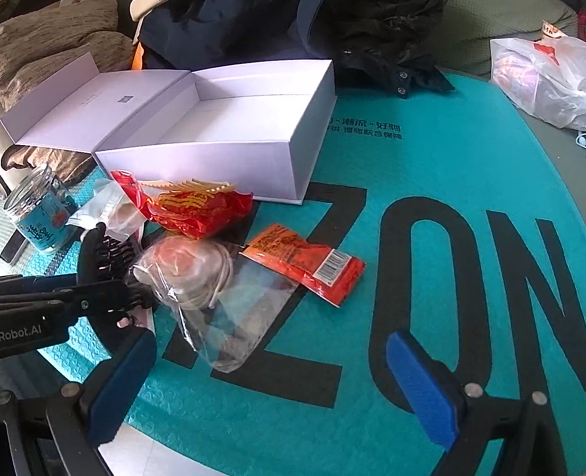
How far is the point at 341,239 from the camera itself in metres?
0.201

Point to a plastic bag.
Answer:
(561, 77)

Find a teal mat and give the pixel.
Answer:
(431, 171)

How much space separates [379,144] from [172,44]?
0.340m

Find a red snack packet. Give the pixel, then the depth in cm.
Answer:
(196, 208), 18.4 cm

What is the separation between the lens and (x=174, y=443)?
11.0 cm

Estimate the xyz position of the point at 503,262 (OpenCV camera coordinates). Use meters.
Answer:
(0.166, 0.017, 0.170)

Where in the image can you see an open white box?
[205, 135]

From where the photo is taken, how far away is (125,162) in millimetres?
234

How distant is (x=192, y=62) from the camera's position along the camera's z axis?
343 millimetres

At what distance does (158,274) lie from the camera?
167 mm

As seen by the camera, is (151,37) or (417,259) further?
(151,37)

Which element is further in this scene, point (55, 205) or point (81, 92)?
point (81, 92)

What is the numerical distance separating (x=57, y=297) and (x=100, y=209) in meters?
0.134

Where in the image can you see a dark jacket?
(318, 5)

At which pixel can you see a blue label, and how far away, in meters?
(43,212), 0.199 meters

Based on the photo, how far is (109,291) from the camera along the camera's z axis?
147 mm

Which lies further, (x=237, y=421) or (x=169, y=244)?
(x=169, y=244)

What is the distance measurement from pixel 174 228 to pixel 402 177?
0.201 meters

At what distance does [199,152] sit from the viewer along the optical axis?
0.203m

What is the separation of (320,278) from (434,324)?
7.9 centimetres

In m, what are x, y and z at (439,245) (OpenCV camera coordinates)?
(0.111, 0.005, 0.189)

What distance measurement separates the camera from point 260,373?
14.3 cm
